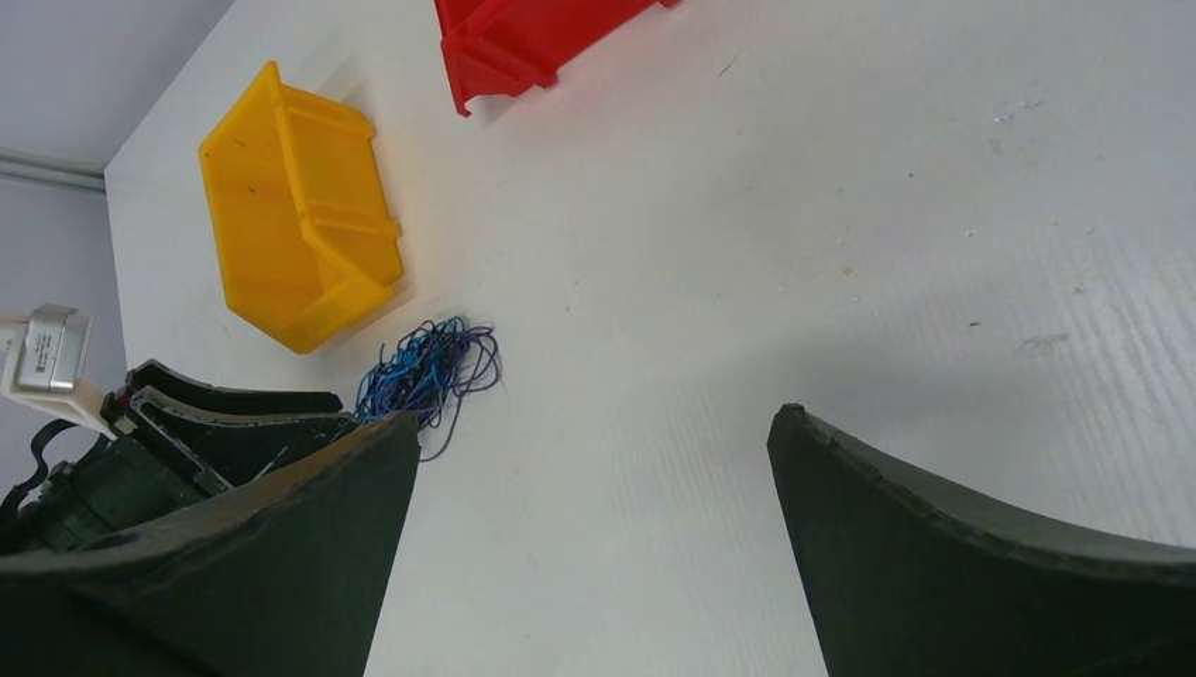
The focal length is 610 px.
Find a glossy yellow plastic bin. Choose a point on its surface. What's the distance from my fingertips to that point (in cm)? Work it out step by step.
Where the fingertips would meet: pixel (593, 417), depth ≈ 14.9 cm
Glossy yellow plastic bin: pixel (305, 226), depth ≈ 39.7 cm
Forward = object depth - fingertip depth = 39.7 - 14.9 = 24.8 cm
Right of the fingertips ≈ -19.1 cm
Down from the fingertips ≈ -9.5 cm
Straight-line distance = sqrt(forward^2 + right^2 + down^2) = sqrt(24.8^2 + (-19.1)^2 + (-9.5)^2) = 32.7 cm
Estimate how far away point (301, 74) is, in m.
0.544
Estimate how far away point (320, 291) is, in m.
0.506
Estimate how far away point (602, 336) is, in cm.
36.2
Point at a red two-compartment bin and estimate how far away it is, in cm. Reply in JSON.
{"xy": [512, 38], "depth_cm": 33.2}
